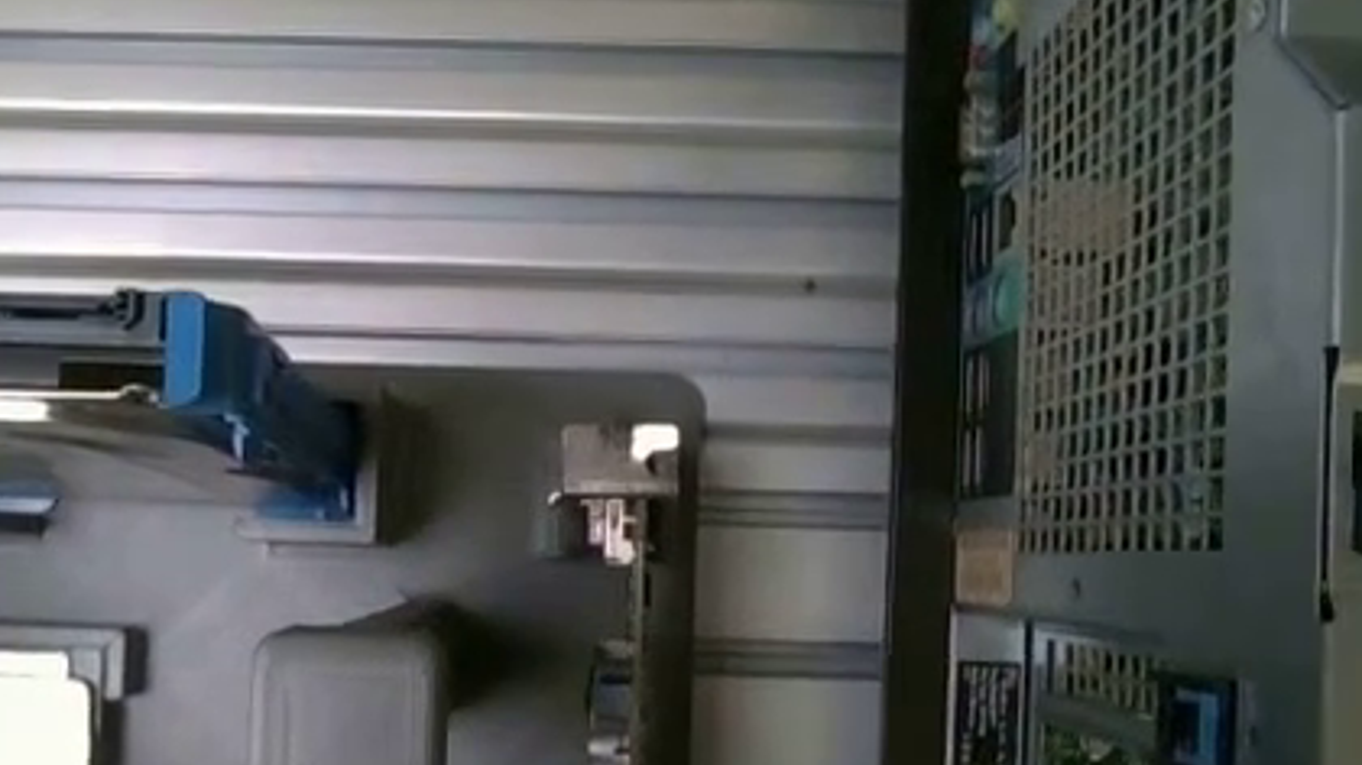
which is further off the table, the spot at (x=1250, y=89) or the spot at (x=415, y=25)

the spot at (x=1250, y=89)

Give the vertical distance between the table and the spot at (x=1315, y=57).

16.0 cm

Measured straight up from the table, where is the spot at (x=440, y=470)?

0.0 cm

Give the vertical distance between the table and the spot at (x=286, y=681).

14.4 cm

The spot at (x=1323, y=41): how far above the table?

15.7 cm

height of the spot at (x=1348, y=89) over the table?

16.7 cm

